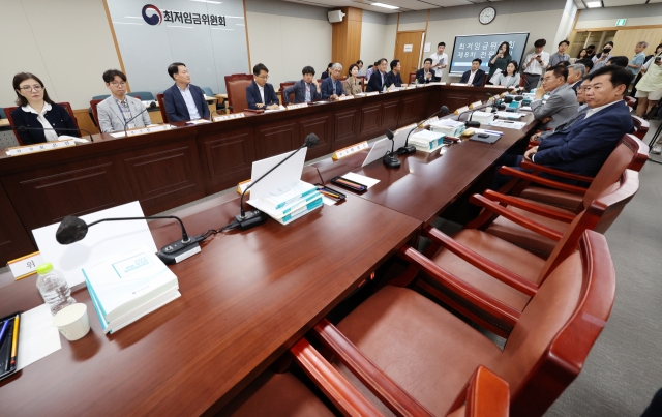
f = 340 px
Question: Looking at this photo, what's the depth of the pen near (14, 341)? Report lengths in millimetres. Leave out the unit.
Answer: 734

Question: Depth reading at the stacked book near (129, 288)? Report lengths in millimetres. Leave out the unit.
Answer: 805

Question: What depth does the camera see the microphone near (163, 254) at? Report lengths in millimetres. Leave out the unit.
Answer: 976

Question: Quick one: depth of pixel (141, 231)? Report lengths in millimetres. Leave out the unit.
Answer: 954

Question: Could you estimate how far the white paper near (95, 241) is from the camera? Report lengths in millimetres. Leave out the unit.
Answer: 872

Question: Can you measure the stacked book near (129, 288) to pixel (67, 340)? Report lengths in millimetres. Leave out the unit.
Answer: 158

Question: Where along the depth axis is pixel (301, 209), counting from the camera? Report lengths in millimetres. Leave out the unit.
Answer: 1218

